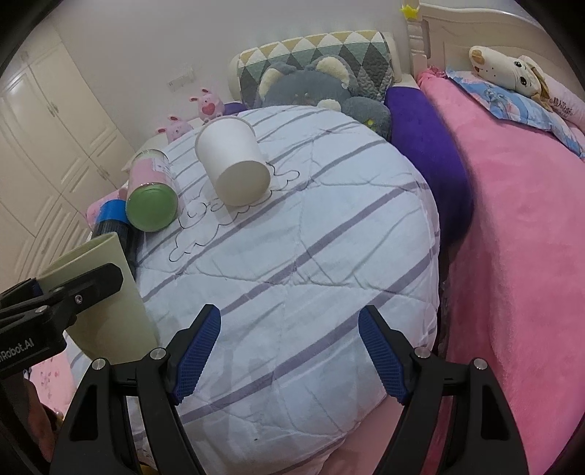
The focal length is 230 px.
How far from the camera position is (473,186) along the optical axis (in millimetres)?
344

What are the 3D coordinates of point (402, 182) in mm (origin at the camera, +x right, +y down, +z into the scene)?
(102, -60, 178)

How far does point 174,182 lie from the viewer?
0.29 meters

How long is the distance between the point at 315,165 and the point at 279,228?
82 millimetres

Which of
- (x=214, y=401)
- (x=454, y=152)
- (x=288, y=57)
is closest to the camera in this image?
(x=214, y=401)

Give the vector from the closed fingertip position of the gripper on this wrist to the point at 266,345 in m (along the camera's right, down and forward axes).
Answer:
(-0.015, 0.024, 0.006)

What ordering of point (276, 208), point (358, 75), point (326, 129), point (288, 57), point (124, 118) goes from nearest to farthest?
point (276, 208) < point (326, 129) < point (358, 75) < point (288, 57) < point (124, 118)

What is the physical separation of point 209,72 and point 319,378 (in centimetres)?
140.7

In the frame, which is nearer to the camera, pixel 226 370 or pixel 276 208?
pixel 226 370

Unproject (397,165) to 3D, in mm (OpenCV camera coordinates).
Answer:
(107, -83, 192)

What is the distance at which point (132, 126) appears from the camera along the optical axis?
131.9 cm

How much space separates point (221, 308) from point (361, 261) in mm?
107

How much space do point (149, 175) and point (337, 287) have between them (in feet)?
0.75

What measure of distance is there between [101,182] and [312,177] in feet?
6.57

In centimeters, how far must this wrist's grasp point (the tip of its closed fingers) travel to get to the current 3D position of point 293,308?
1.6

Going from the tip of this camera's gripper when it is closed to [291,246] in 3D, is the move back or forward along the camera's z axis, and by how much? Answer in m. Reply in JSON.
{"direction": "forward", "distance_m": 0.042}

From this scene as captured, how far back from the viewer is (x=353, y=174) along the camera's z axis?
195 millimetres

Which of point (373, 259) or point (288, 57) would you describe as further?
point (288, 57)

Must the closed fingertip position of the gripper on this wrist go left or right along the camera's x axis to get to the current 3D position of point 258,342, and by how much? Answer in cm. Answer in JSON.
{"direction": "left", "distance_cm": 2.1}

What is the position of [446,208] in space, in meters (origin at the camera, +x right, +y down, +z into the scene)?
(0.329, -0.087, 0.381)

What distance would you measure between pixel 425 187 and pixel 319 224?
131 millimetres

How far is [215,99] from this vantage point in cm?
73.6

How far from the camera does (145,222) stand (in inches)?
8.81

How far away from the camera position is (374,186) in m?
0.18

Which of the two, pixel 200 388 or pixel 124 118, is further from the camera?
pixel 124 118

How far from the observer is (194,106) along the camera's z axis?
3.725 feet

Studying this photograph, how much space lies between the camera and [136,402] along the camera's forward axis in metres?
0.13
